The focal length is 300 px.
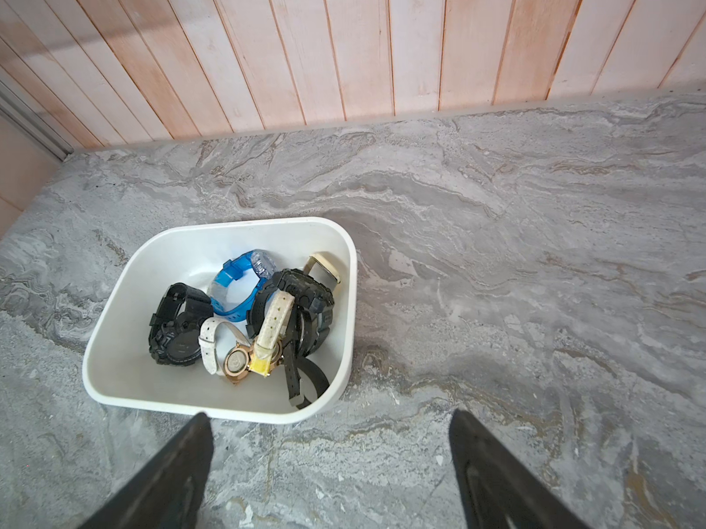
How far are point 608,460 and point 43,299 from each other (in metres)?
0.643

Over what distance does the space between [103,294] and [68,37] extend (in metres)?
0.376

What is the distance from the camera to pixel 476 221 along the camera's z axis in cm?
32.4

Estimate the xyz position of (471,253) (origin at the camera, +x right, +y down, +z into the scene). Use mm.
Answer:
(118, -11, 308)

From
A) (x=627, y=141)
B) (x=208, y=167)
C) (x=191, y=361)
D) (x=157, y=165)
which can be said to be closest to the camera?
(x=191, y=361)

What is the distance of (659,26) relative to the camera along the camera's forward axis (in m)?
0.326

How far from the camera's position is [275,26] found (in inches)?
15.10

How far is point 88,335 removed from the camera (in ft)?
1.140

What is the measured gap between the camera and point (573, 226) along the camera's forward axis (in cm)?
30.3

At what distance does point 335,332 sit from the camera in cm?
28.9

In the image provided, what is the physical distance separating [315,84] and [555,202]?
34.3 cm

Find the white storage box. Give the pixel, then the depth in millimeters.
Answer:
[157, 257], 315 millimeters

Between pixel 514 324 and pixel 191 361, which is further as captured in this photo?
pixel 191 361

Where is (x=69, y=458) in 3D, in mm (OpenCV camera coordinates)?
(-285, 182, 281)

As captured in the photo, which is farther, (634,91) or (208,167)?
(208,167)

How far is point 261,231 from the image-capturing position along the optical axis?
0.979ft

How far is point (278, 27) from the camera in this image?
15.12 inches

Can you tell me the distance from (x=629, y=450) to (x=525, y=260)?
5.78 inches
